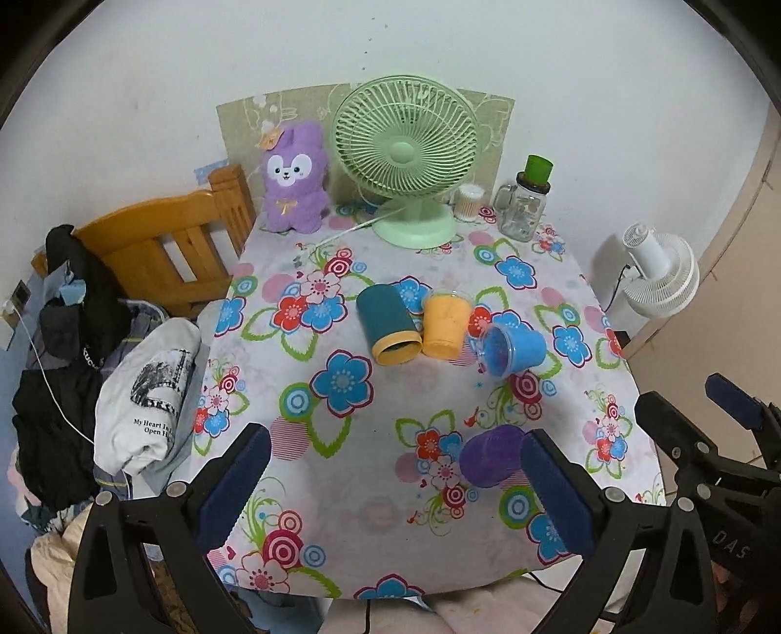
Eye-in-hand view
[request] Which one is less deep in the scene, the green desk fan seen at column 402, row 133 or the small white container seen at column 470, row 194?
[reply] the green desk fan
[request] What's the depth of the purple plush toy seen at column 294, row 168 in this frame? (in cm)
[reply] 47.5 centimeters
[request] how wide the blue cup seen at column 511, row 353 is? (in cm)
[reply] 6.0 centimeters
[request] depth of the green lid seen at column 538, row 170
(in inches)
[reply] 17.9 inches
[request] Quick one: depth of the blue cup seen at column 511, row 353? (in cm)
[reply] 35.2 centimeters
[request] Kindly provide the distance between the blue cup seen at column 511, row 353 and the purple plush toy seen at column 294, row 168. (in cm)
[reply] 49.1 centimeters
